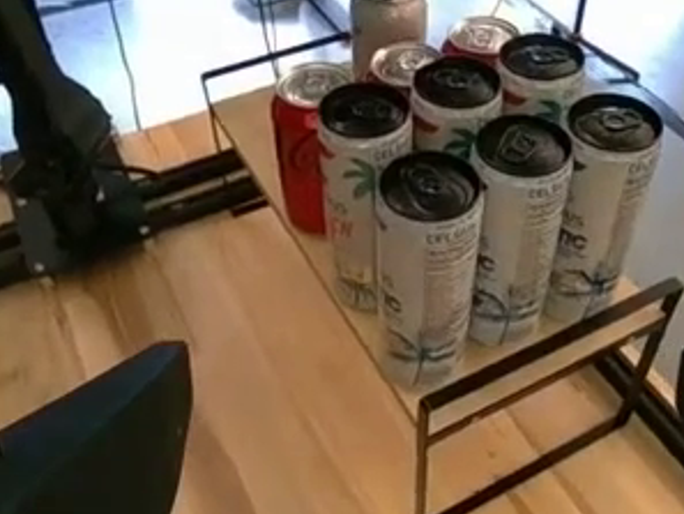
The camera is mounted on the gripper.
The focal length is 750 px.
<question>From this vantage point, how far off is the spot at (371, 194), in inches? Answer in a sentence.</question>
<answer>The camera sees the spot at (371, 194) at a depth of 17.7 in.</answer>
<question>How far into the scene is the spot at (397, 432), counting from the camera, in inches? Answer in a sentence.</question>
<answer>In camera coordinates, the spot at (397, 432) has a depth of 24.8 in.</answer>
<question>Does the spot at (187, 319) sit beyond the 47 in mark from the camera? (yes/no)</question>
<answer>no</answer>
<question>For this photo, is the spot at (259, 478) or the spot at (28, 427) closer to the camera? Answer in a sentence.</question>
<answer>Comparing how far the spot at (259, 478) and the spot at (28, 427) are from the camera, the nearer is the spot at (28, 427).</answer>
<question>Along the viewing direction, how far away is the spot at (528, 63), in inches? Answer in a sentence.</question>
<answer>Measured from the camera, the spot at (528, 63) is 18.4 in away.</answer>
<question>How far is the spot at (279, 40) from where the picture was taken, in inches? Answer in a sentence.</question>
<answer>Along the camera's viewing axis, the spot at (279, 40) is 104.8 in out.</answer>
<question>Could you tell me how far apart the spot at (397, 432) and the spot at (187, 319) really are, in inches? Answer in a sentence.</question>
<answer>The distance separating the spot at (397, 432) and the spot at (187, 319) is roughly 9.3 in.</answer>
